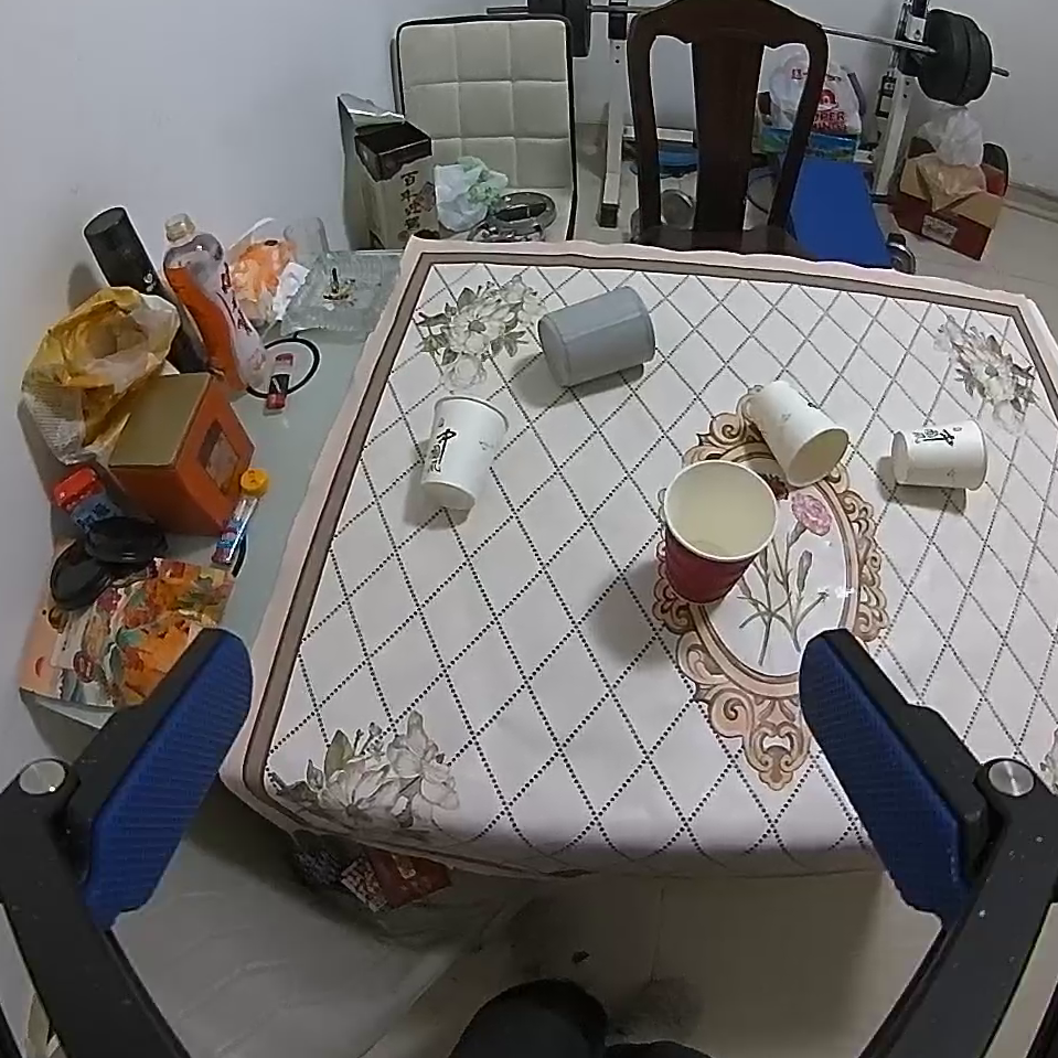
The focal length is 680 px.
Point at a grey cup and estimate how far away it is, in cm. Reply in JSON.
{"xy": [595, 334], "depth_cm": 66.3}
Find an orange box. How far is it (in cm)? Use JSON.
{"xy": [186, 456], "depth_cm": 56.1}
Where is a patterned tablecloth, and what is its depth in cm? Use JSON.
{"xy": [517, 682], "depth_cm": 52.0}
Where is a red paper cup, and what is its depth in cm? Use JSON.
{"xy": [711, 544], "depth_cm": 48.8}
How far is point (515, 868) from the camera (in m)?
0.476
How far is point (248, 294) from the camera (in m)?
0.795
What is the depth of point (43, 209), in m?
0.525
